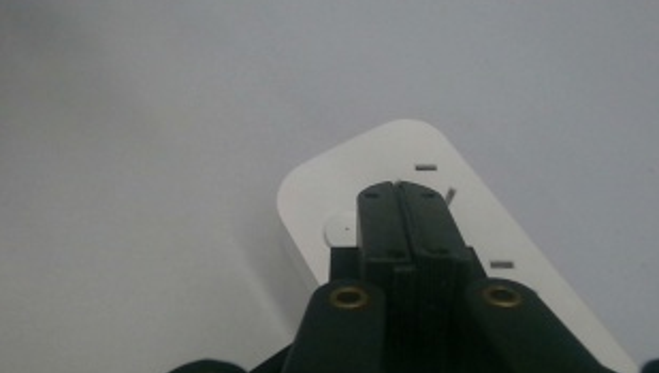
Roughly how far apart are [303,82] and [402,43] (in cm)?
5.6

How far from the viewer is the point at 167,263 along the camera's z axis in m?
0.180

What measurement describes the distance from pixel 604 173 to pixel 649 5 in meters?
0.126

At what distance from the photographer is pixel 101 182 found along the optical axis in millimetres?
198

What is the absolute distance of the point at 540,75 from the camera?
0.228m

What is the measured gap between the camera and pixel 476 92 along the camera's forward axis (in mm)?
222

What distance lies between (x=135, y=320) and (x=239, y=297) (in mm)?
38

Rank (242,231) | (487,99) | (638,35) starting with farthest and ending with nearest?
(638,35)
(487,99)
(242,231)

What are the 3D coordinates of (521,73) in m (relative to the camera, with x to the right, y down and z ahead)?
(0.096, -0.056, 0.228)

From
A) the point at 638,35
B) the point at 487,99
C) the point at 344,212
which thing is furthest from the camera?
the point at 638,35

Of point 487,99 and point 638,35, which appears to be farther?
point 638,35

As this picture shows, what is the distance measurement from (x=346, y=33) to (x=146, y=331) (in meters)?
0.169

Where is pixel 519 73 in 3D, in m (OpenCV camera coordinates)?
(0.095, -0.056, 0.228)

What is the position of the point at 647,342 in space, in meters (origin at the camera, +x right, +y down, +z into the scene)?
(0.116, 0.057, 0.164)

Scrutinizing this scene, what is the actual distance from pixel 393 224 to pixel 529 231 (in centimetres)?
12.6

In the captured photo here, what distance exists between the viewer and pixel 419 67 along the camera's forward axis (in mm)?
230

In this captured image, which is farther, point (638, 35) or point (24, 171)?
point (638, 35)

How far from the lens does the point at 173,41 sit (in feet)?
0.781

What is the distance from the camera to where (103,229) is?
0.187m

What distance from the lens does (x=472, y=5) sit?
253mm

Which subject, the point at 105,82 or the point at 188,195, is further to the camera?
the point at 105,82

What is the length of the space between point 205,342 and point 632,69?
23.8 centimetres

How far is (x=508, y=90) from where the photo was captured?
8.78 inches
